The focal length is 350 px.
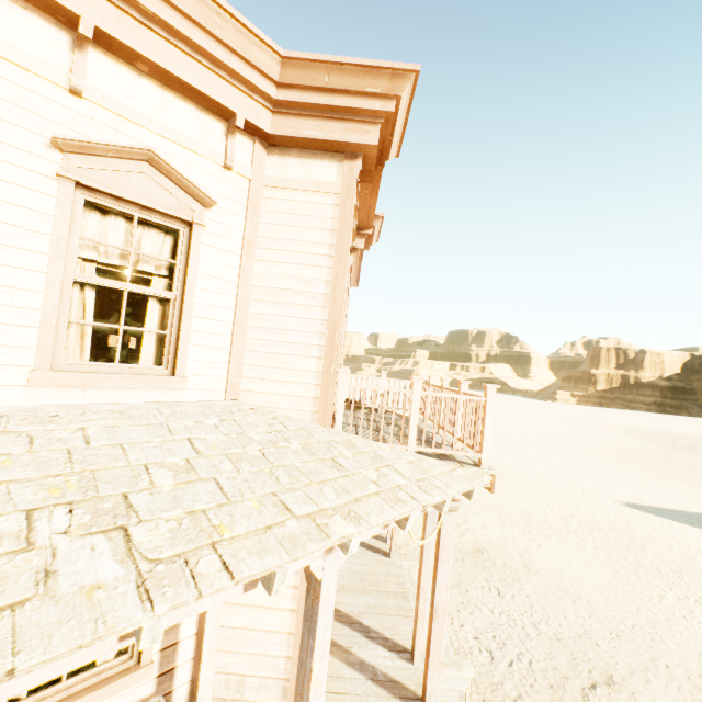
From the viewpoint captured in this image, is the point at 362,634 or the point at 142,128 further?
the point at 362,634

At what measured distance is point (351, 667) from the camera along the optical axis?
189 inches

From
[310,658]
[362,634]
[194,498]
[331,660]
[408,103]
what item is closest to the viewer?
[194,498]

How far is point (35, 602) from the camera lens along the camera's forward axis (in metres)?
1.52

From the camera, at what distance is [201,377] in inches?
157

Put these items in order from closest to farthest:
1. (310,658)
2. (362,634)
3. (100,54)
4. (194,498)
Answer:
(194,498)
(310,658)
(100,54)
(362,634)

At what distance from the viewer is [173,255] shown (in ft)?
12.9

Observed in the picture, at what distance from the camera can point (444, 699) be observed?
4918 mm

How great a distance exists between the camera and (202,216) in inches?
153

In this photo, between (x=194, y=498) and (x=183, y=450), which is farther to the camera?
(x=183, y=450)

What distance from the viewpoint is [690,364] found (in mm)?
79375

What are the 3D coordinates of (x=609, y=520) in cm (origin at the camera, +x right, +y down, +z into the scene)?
(911, 598, 1238)

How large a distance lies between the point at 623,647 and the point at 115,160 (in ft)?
34.4

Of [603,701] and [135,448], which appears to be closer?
[135,448]

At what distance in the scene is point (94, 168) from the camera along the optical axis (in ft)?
10.5

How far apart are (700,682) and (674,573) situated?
4.44 metres

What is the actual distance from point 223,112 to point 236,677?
657 cm

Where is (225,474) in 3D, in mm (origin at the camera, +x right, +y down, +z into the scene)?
(-998, 981, 2789)

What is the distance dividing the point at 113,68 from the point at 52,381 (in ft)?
9.60

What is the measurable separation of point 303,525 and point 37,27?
4.52 meters

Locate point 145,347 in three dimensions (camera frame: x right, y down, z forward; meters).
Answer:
(-2.21, -0.04, 3.77)

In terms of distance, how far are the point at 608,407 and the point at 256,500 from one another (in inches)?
3858

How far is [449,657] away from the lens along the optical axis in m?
5.14
